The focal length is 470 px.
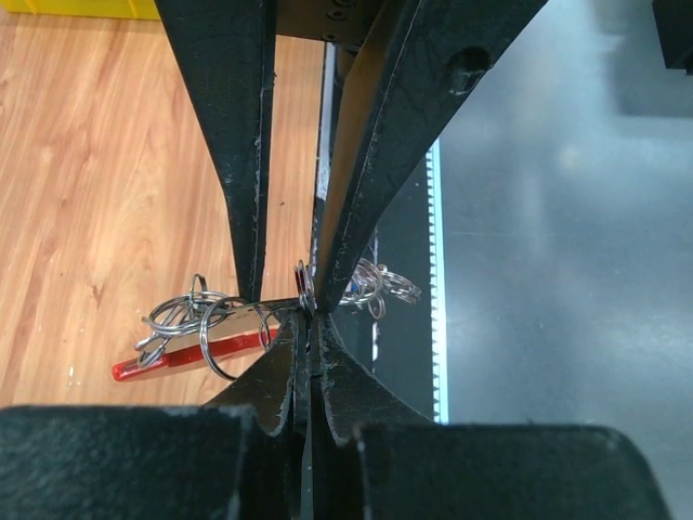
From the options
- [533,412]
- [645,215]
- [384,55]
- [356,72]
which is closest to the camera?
[384,55]

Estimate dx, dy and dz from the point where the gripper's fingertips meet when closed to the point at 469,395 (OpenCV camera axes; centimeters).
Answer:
(12.2, 10.3, 27.9)

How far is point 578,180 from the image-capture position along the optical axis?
518 mm

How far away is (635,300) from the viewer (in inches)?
18.65

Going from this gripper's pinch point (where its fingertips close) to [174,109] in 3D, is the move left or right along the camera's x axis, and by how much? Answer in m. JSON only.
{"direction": "left", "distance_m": 0.181}

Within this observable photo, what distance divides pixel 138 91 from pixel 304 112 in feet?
0.635

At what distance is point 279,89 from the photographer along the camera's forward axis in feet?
1.756

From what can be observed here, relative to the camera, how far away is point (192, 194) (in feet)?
1.571

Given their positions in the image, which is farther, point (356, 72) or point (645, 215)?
point (645, 215)

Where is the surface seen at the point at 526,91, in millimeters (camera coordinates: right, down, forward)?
(207, -195, 556)

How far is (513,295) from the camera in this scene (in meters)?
0.465

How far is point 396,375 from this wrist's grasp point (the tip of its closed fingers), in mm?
298

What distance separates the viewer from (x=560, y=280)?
1.558ft

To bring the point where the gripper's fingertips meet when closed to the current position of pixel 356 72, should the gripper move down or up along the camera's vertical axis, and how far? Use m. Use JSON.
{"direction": "up", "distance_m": 0.065}

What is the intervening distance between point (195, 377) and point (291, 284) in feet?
0.408

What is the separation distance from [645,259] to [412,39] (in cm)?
50.5

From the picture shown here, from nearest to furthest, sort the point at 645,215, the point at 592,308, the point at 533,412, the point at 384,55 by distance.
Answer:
the point at 384,55
the point at 533,412
the point at 592,308
the point at 645,215

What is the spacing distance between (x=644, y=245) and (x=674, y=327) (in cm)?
8.5

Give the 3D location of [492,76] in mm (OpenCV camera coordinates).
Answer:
(169, -214, 560)

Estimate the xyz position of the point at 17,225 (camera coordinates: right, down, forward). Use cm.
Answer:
(-33.6, -3.5, 45.2)

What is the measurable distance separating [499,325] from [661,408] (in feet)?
0.516

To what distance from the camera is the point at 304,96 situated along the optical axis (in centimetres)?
53.3

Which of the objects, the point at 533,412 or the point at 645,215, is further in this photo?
the point at 645,215

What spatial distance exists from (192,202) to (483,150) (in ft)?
1.044

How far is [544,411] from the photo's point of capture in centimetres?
42.9

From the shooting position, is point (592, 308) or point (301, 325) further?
point (592, 308)

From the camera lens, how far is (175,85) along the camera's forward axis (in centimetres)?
52.6
